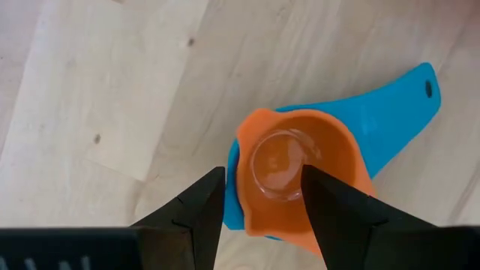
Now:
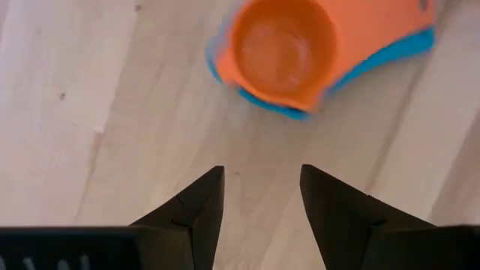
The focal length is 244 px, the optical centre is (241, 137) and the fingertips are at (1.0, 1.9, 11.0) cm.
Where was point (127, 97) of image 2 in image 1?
[174, 143]
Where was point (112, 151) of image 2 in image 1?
[151, 202]
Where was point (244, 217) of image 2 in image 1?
out of view
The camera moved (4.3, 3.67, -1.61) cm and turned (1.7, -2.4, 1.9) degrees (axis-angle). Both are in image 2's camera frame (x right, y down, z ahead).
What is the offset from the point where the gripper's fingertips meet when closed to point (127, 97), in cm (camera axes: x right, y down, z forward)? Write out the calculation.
Same point in image 1: (174, 143)
Lens distortion: small
Without the rotation = (174, 143) rotated by (-1.7, 2.4, -1.9) degrees = (185, 152)
Parallax in x = 185 − 127 = 58 px
Pixels from centre = 185 − 241 = -56 px
Depth = (focal length × move right − pixels from centre × move ahead) / parallax = (244 × 4.3 − (-56) × (-1.61)) / 58 = (1049.2 − 90.16) / 58 = 959.04 / 58 = 16.5 cm
Right of the camera = (x − centre x) × depth / focal length = (127 − 241) × 16.5 / 244 = -7.7 cm
Down from the camera = (y − centre y) × depth / focal length = (97 − 137) × 16.5 / 244 = -2.7 cm
Offset = (right, down, depth) − fingertips = (-7.7, -2.7, 16.5) − (1.0, 1.9, 11.0) = (-8.7, -4.6, 5.5) cm
Between the fingers? no
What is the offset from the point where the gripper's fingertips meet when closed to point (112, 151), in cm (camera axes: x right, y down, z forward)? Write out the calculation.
Same point in image 1: (151, 202)
Lens distortion: small
Without the rotation = (151, 202) rotated by (-1.7, 2.4, -1.9) degrees = (164, 212)
Parallax in y = 212 − 151 = 61 px
Pixels from centre = 212 − 137 = 75 px
Depth = (focal length × move down − pixels from centre × move ahead) / parallax = (244 × 3.67 − 75 × (-1.61)) / 61 = (895.48 − (-120.75)) / 61 = 1016.23 / 61 = 16.7 cm
Right of the camera ≈ -9.0 cm
Down from the camera ≈ 1.0 cm
Offset = (right, down, depth) − fingertips = (-9.0, 1.0, 16.7) − (1.0, 1.9, 11.0) = (-10.0, -0.9, 5.7) cm
Between the fingers? no
